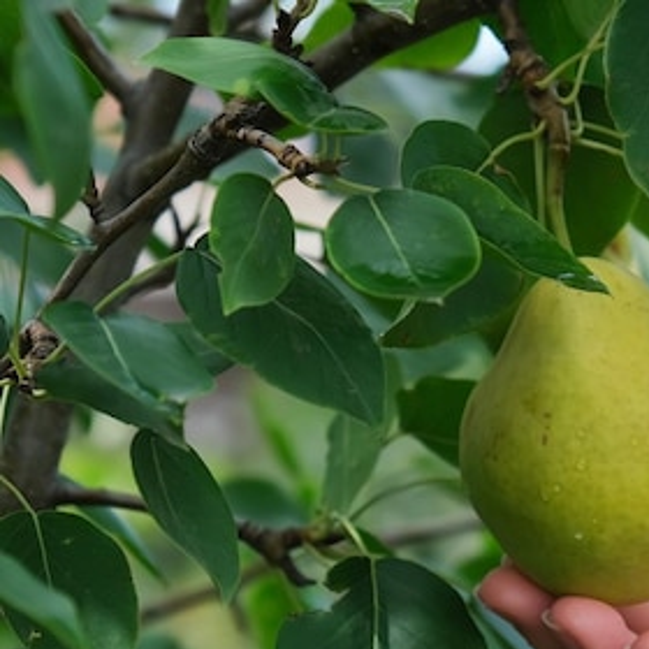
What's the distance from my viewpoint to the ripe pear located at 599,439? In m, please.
0.700 m
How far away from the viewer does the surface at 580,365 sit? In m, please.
0.703 m
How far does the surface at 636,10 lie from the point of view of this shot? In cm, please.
66.7 cm
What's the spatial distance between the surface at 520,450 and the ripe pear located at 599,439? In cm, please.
1.9 cm
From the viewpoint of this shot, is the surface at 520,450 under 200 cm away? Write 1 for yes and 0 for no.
1
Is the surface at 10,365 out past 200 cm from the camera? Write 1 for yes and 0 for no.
0
